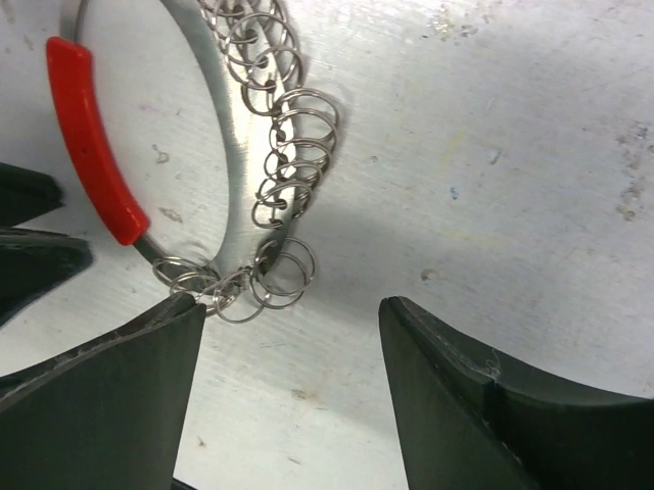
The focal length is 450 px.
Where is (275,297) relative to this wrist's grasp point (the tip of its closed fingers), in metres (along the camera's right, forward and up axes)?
(-0.008, 0.032, -0.003)

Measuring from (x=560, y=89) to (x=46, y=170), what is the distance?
194 millimetres

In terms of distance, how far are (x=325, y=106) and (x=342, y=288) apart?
68 mm

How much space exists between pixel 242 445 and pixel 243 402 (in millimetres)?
29

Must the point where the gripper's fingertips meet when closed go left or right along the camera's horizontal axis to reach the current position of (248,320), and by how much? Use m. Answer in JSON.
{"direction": "left", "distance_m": 0.020}

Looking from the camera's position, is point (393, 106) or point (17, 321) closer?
point (393, 106)

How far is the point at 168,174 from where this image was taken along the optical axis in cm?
16.9

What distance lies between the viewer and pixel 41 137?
0.175m

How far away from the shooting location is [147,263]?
0.617 ft

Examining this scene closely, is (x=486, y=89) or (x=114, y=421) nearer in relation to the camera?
(x=114, y=421)

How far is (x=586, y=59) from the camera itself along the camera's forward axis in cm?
12.7

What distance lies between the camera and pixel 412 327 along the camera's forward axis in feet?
0.358

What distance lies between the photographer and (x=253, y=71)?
14.7cm

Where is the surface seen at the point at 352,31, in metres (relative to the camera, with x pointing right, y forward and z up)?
(0.008, 0.136, 0.066)

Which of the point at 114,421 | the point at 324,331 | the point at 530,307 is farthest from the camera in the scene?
the point at 324,331

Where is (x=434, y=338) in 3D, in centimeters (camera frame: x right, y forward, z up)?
(2.4, 10.0, -2.1)

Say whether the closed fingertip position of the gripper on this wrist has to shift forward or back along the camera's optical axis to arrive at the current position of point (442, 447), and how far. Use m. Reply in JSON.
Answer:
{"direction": "back", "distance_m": 0.062}

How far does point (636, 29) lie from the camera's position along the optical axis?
123mm

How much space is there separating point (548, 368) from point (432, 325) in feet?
0.277

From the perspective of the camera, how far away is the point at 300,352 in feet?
0.620

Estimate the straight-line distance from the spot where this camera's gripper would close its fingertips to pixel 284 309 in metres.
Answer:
0.035

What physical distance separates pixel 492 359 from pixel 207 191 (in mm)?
120

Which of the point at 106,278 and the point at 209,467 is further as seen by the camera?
the point at 209,467

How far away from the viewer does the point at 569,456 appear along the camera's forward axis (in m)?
0.054

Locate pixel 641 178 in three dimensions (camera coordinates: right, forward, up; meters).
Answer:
(0.093, 0.136, 0.020)

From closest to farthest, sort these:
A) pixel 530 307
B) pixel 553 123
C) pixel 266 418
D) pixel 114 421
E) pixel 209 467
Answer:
pixel 114 421, pixel 553 123, pixel 530 307, pixel 266 418, pixel 209 467

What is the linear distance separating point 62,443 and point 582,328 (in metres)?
0.160
